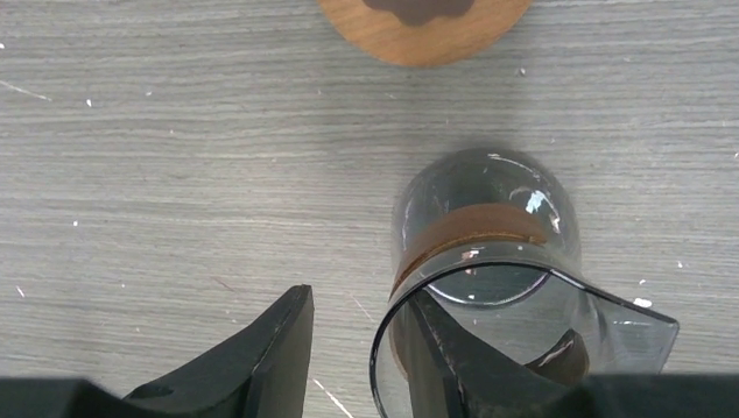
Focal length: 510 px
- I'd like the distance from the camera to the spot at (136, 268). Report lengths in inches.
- about 11.7 in
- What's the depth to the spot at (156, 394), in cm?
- about 7.0 cm
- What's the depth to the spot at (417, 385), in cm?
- about 11.4 cm
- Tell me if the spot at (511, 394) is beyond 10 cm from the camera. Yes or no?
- no
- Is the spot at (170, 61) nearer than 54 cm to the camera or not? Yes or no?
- yes
